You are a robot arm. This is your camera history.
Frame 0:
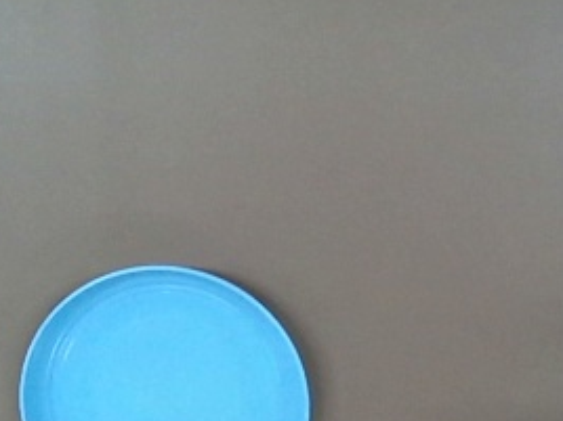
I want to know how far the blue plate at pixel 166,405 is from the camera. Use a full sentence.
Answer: From the viewpoint of this photo, the blue plate at pixel 166,405 is 22.2in away.
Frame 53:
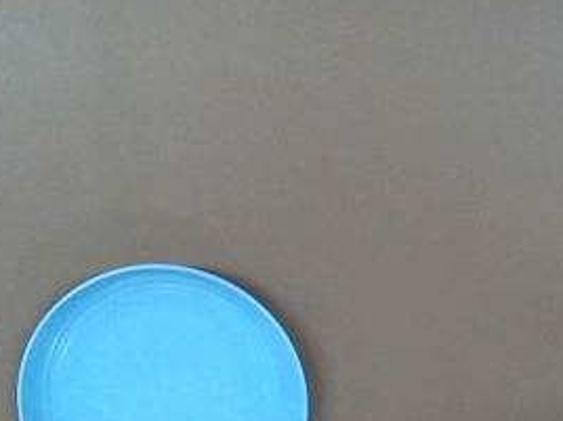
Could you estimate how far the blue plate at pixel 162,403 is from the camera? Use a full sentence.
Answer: The blue plate at pixel 162,403 appears at a camera distance of 22.2in.
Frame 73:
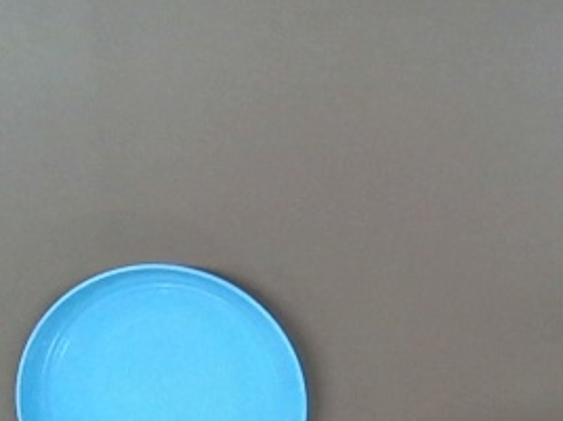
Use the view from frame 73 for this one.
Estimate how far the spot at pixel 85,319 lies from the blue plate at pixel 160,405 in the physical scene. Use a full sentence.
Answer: A straight line from the blue plate at pixel 160,405 to the spot at pixel 85,319 would be 3.1in long.
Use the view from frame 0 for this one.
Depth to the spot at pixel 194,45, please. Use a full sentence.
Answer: Relative to the camera, the spot at pixel 194,45 sits at a depth of 21.4in.
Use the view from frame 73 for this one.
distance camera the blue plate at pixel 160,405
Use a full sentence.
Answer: Measured from the camera, the blue plate at pixel 160,405 is 22.2in away.
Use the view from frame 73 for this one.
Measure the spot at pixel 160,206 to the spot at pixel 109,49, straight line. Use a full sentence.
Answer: The distance from the spot at pixel 160,206 to the spot at pixel 109,49 is 4.2in.
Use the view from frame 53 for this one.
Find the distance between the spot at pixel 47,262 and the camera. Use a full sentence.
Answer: The depth at the spot at pixel 47,262 is 22.2in.
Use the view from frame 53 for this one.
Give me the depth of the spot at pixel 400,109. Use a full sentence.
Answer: The spot at pixel 400,109 lies at roughly 21.2in from the camera.
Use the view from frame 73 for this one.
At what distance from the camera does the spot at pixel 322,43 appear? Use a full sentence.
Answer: Seen from the camera, the spot at pixel 322,43 lies at a depth of 21.2in.
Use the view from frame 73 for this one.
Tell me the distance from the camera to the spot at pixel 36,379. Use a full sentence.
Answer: From the look of it, the spot at pixel 36,379 is 22.1in from the camera.
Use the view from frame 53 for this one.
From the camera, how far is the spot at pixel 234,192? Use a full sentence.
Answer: The range from the camera to the spot at pixel 234,192 is 21.7in.
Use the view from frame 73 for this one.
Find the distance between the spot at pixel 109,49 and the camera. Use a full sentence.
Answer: The spot at pixel 109,49 has a depth from the camera of 21.5in.
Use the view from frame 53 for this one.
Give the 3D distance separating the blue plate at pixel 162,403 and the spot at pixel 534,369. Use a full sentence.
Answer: A string stretched from the blue plate at pixel 162,403 to the spot at pixel 534,369 would measure 10.3in.
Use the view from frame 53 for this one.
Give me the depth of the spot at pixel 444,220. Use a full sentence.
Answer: The camera is separated from the spot at pixel 444,220 by 21.4in.
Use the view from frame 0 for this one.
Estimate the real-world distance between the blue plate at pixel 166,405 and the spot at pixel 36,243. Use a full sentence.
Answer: The 3D distance between the blue plate at pixel 166,405 and the spot at pixel 36,243 comes to 5.6in.
